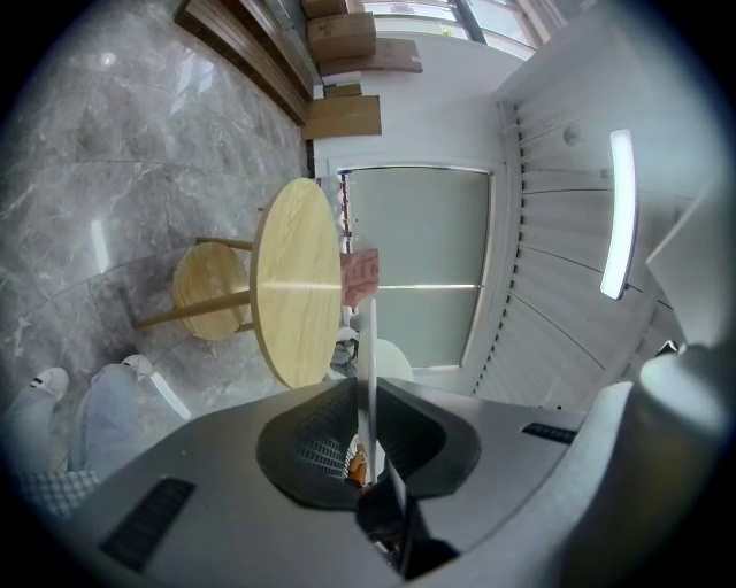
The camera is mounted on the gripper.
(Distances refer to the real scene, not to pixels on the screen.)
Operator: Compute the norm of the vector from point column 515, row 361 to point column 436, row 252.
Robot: ~6.5 feet
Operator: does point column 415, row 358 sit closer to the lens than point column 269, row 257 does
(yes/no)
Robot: no
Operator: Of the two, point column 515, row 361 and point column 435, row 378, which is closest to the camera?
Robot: I'd say point column 515, row 361.
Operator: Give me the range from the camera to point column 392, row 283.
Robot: 8.2 feet from the camera.
